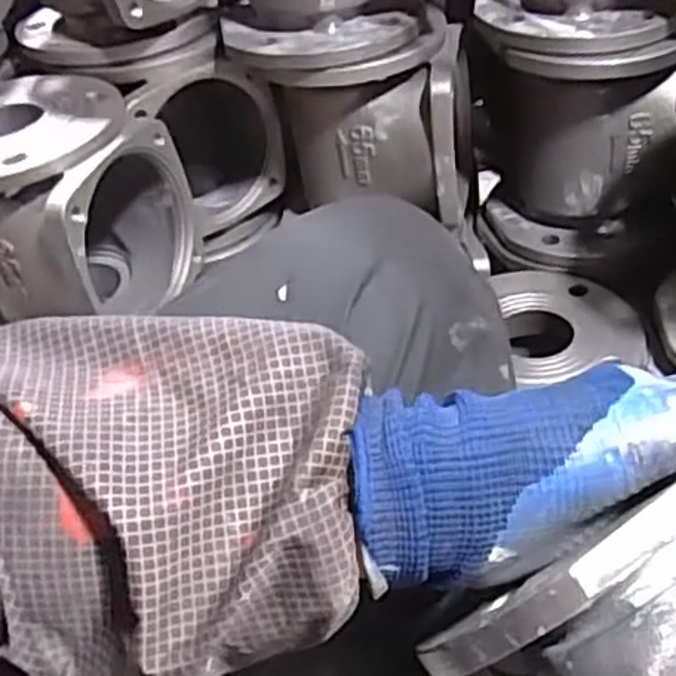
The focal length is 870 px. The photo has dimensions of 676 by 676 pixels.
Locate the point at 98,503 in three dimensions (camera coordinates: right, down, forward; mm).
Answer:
(-66, 46, 252)

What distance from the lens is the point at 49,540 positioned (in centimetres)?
26.8

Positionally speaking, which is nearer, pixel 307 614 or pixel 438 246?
pixel 307 614

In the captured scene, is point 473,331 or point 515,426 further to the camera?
point 473,331

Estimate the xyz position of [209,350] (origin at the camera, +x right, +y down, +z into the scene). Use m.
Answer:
(-0.040, 0.004, 0.285)

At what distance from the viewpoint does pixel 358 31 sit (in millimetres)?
694

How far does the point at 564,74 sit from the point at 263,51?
23.8cm

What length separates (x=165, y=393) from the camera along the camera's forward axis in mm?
279

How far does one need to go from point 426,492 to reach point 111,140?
1.594 feet

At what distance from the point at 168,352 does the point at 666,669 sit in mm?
194

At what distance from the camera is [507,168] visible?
0.93 meters

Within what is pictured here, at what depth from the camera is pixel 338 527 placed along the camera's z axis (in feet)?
0.81

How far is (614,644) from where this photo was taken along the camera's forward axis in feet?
0.95

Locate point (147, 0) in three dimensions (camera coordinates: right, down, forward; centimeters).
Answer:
(-15.1, -27.1, 71.3)

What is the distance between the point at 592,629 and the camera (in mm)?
303

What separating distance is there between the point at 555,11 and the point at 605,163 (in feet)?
0.45

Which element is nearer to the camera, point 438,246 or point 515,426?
point 515,426

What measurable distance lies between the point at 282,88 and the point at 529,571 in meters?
0.53

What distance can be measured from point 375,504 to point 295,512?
0.03 m

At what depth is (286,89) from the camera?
0.72m

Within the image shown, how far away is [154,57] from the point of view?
74.9cm
